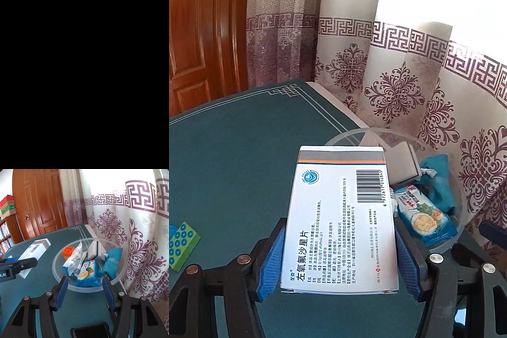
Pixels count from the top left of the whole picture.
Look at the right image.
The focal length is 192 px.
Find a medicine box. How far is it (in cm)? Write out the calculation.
Position in the image: (340, 217)
Edges: (287, 219), (393, 219)
Size in pixels = 393 - 287 = 106 px
True size ~ 6.2 cm
Distance = focal length * true size / size in pixels = 192 * 6.2 / 106 = 11.2 cm
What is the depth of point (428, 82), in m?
0.33
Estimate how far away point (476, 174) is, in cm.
22.0
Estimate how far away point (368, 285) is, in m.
0.09
